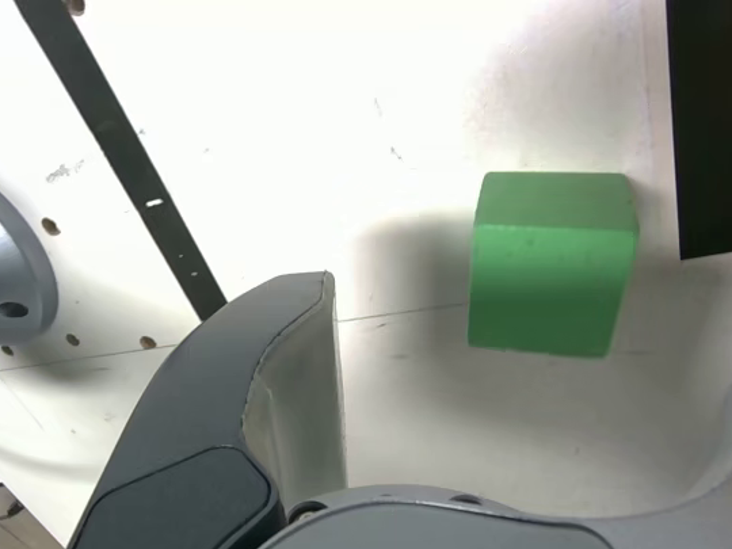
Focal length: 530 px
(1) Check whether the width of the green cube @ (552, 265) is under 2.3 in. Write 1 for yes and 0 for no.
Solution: 1
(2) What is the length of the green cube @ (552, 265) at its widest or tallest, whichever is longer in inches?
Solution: 2.2
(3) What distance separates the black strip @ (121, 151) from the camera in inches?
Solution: 8.1
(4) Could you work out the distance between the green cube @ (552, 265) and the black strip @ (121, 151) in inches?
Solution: 6.5
